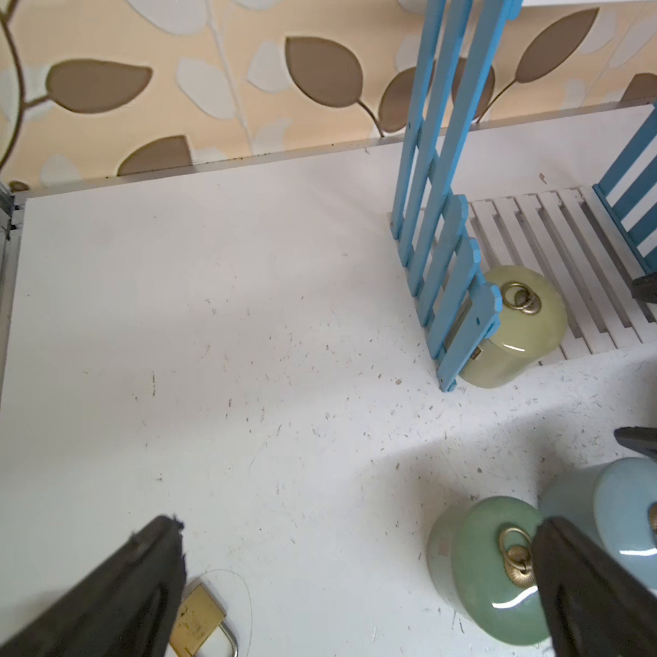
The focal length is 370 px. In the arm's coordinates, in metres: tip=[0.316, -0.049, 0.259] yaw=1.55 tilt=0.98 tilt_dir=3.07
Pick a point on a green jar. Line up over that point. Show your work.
Green jar: at (478, 589)
Spot straight below the gripper: (341, 541)
Error right in the image: about 0.086 m
Error up in the image: about -0.026 m
Image right, in the arm's axes = (cos(yaw), sin(yaw)) = (cos(1.55), sin(1.55)) = (0.021, 1.000)
Image up, in the arm's axes = (-sin(yaw), cos(yaw)) = (-1.000, 0.021)
Move = error right * image right + error up * image up = 0.086 * (0.021, 1.000) + (-0.026) * (-1.000, 0.021) = (0.028, 0.085) m
Target = tip + move = (0.316, -0.049) + (0.028, 0.085) = (0.344, 0.036) m
Length of the move = sqrt(0.028^2 + 0.085^2) = 0.089 m
Already lined up (within 0.02 m)? 0.089 >= 0.02, so no
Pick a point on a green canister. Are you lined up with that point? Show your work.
Green canister: at (532, 316)
Spot straight below the gripper: (341, 541)
Error right in the image: about 0.143 m
Error up in the image: about 0.144 m
Image right, in the arm's axes = (cos(yaw), sin(yaw)) = (cos(1.55), sin(1.55)) = (0.021, 1.000)
Image up, in the arm's axes = (-sin(yaw), cos(yaw)) = (-1.000, 0.021)
Move = error right * image right + error up * image up = 0.143 * (0.021, 1.000) + 0.144 * (-1.000, 0.021) = (-0.141, 0.146) m
Target = tip + move = (0.316, -0.049) + (-0.141, 0.146) = (0.175, 0.097) m
Length of the move = sqrt((-0.141)^2 + 0.146^2) = 0.203 m
Lined up (within 0.02 m)? 0.203 >= 0.02, so no
